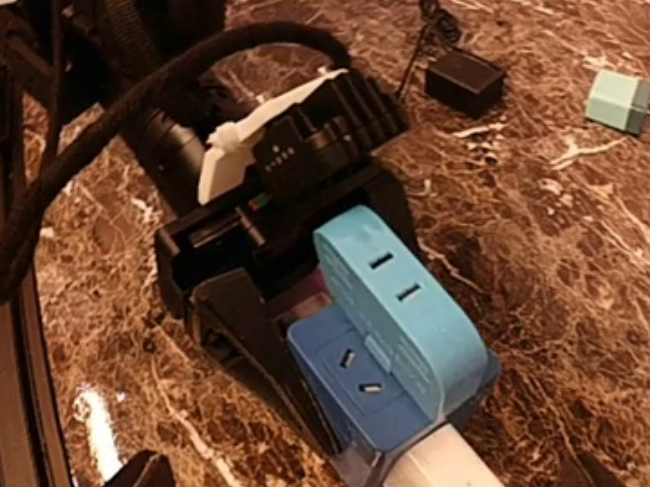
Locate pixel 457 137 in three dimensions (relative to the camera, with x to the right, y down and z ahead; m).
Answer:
(0.093, -0.073, 0.422)

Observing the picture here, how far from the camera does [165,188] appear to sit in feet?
0.822

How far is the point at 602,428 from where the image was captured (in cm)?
28.2

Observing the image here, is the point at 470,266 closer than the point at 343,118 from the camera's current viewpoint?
No

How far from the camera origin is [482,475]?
20.4 centimetres

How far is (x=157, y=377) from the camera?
0.323 m

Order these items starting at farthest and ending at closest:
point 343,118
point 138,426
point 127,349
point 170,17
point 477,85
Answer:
point 477,85 > point 127,349 > point 138,426 > point 170,17 > point 343,118

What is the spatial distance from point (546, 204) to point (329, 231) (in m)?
0.217

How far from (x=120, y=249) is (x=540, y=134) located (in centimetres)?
29.8

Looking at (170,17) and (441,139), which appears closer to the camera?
(170,17)

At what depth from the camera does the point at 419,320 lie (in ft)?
0.624

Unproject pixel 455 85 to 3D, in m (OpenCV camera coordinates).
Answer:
(0.093, -0.112, 0.424)

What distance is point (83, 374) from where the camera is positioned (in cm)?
32.5

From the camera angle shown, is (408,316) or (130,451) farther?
(130,451)

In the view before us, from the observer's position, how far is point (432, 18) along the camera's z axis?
49.2 centimetres

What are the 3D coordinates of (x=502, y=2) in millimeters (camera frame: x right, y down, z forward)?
(168, -226, 536)

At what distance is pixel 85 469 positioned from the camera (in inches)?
11.42

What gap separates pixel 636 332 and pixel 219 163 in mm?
243

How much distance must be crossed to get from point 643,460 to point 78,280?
336mm

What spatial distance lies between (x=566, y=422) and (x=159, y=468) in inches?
9.70

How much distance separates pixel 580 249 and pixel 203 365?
0.229 meters

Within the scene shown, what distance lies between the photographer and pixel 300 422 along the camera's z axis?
227 millimetres

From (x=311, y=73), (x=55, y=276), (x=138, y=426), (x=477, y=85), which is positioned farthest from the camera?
(x=311, y=73)
